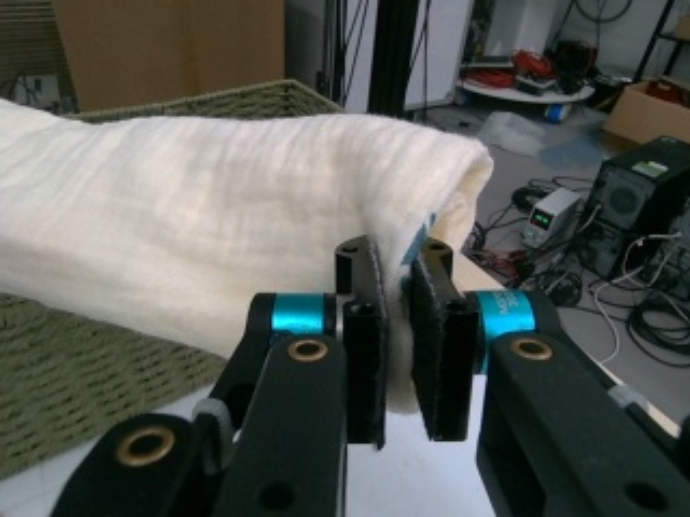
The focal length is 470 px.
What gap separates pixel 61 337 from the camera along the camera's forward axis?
24.5 centimetres

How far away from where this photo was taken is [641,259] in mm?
1481

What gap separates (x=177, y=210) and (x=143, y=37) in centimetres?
171.7

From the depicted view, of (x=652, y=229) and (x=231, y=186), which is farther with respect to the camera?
(x=652, y=229)

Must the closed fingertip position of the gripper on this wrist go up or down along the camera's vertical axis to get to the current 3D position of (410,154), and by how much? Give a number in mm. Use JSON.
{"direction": "up", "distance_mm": 32}

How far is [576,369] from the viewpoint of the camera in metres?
0.06

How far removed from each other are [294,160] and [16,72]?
261.3 cm

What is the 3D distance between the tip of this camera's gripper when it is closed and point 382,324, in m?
0.04

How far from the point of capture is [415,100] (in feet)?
7.25

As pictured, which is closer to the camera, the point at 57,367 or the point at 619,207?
the point at 57,367

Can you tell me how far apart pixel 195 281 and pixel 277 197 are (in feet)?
0.13

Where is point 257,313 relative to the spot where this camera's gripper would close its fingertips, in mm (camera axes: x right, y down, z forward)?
(-23, 4, -28)

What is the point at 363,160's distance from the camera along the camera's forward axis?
0.12 meters

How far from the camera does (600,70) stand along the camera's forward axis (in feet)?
9.29

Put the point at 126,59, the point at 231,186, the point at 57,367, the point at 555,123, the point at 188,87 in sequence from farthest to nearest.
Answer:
the point at 555,123, the point at 188,87, the point at 126,59, the point at 57,367, the point at 231,186

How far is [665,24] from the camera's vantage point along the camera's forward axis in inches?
96.33

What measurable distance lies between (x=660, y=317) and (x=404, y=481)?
143.9 centimetres

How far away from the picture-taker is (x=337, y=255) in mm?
98

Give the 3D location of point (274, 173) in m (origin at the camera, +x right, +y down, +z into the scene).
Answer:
(-0.020, -0.024, 0.134)

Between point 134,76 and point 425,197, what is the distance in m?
1.82

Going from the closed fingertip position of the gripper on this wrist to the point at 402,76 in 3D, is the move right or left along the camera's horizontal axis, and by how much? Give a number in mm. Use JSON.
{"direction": "right", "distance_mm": 153}

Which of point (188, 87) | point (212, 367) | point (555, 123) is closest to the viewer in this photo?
point (212, 367)

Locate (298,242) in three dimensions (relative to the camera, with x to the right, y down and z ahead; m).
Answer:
(-0.013, -0.005, 0.132)

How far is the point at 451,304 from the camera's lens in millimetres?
77

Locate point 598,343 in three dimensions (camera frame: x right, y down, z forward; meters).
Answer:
(0.714, 0.240, 1.323)

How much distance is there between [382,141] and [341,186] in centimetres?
1.6

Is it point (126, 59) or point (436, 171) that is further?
point (126, 59)
